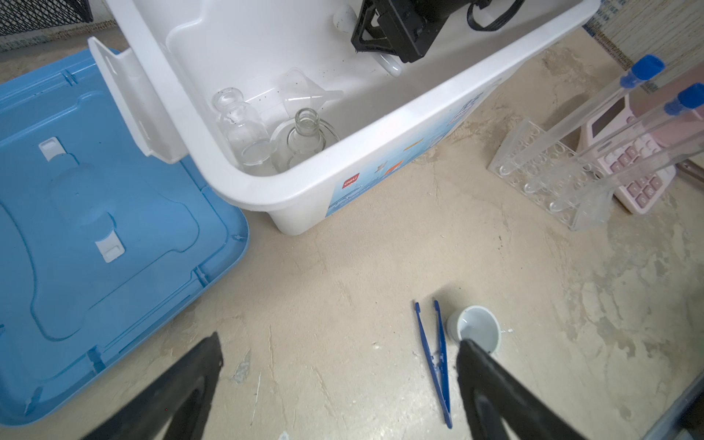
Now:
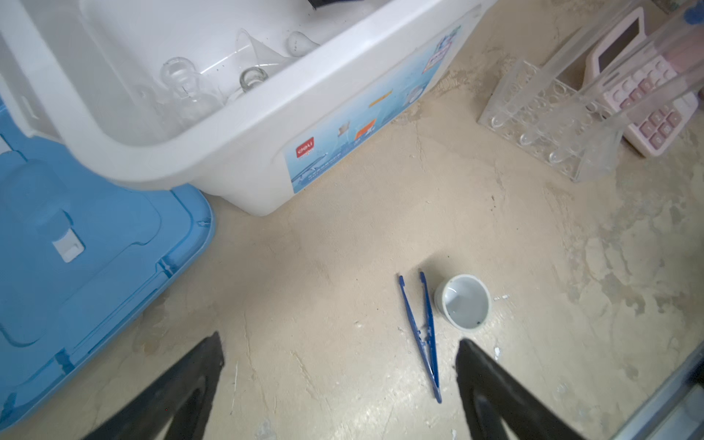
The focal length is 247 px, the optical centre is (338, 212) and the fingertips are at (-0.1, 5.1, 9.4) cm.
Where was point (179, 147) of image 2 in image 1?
[280, 183]
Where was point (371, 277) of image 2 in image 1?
[389, 302]
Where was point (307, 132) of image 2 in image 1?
[358, 169]
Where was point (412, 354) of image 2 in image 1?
[425, 379]
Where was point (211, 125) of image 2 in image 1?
[304, 170]
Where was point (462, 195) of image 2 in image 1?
[473, 232]
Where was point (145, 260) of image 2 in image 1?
[181, 267]
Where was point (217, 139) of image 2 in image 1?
[309, 182]
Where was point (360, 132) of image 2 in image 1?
[389, 169]
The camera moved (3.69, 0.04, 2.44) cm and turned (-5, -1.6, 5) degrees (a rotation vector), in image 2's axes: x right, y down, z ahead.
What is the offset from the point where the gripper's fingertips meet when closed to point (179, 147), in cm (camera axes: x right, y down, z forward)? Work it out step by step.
Match in image 1: (280, 183)
Lens distortion: small
Without the rotation = (280, 183) rotated by (5, 1.6, -5) degrees = (283, 166)
Disparity in x = 283 - 179 = 104 px
Pixels from centre = 283 - 338 = -55 px
Depth = (focal length * move right - pixels from centre * move ahead) / disparity = (247 * 3.69 - (-55) * 2.44) / 104 = (911.43 - (-134.2)) / 104 = 1045.63 / 104 = 10.1 cm
Right of the camera = (x - centre x) * depth / focal length = (179 - 338) * 10.1 / 247 = -6.5 cm
Down from the camera = (y - centre y) * depth / focal length = (147 - 212) * 10.1 / 247 = -2.7 cm
Offset = (right, down, depth) - fingertips = (-6.5, -2.7, 10.1) - (-0.1, 5.1, 9.4) = (-6.4, -7.8, 0.7) cm
Would the fingertips close on that exact spot? no
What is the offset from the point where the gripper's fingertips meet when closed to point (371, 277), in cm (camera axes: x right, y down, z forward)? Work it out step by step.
Match in image 1: (389, 302)
Lens distortion: small
Without the rotation = (389, 302) rotated by (5, 1.6, -5) degrees = (401, 274)
Disparity in x = 401 - 371 = 30 px
Pixels from centre = 401 - 338 = 63 px
Depth = (focal length * move right - pixels from centre * move ahead) / disparity = (247 * 3.69 - 63 * 2.44) / 30 = (911.43 - 153.72) / 30 = 757.71 / 30 = 25.3 cm
Right of the camera ~ 3.4 cm
Down from the camera ~ 6.2 cm
Offset = (right, down, depth) - fingertips = (3.4, 6.2, 25.3) - (-0.1, 5.1, 9.4) = (3.5, 1.1, 15.9) cm
Would the fingertips close on that exact spot? no
